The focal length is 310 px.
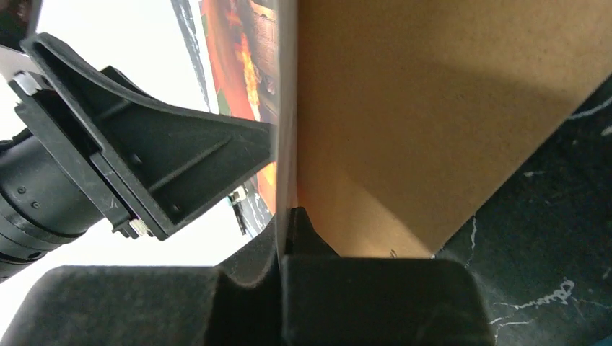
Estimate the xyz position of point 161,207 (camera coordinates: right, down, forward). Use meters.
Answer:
(-0.068, 0.014, 0.146)

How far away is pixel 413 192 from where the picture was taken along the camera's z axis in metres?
0.125

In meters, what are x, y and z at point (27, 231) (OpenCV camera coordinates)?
(-0.136, 0.027, 0.151)

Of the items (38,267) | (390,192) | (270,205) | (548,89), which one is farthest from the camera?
(38,267)

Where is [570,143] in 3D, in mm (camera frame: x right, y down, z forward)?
(62, -8, 72)

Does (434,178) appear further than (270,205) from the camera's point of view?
No

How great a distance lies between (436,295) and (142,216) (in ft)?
0.474

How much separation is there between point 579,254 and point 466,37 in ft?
0.210

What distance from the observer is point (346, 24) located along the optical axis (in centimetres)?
12.0

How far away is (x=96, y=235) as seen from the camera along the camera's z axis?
0.529m

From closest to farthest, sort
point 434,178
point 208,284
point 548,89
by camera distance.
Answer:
1. point 208,284
2. point 548,89
3. point 434,178

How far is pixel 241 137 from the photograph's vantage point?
6.45 inches

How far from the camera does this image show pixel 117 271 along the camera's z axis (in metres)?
0.033

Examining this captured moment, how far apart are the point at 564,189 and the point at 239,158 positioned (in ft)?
0.437

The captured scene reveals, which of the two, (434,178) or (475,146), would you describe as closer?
(475,146)

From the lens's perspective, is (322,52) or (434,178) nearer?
(434,178)

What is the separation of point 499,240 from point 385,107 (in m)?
0.060

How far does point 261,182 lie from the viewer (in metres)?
0.360

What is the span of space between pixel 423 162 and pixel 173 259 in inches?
25.17

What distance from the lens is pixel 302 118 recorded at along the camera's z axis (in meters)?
0.187

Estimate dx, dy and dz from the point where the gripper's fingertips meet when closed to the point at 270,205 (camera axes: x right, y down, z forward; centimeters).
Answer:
(-3.5, 1.6, 22.1)

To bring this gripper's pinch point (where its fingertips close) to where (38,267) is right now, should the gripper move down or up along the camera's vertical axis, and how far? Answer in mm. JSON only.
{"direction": "down", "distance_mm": 129}

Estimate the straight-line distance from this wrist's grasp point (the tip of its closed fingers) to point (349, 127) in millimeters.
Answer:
49

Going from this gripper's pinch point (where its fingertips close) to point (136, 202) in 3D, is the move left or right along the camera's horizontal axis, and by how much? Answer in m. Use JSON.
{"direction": "left", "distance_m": 0.071}

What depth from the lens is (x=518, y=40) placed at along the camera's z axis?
2.75 inches

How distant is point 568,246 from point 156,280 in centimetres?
10.0

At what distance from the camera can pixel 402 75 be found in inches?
4.15
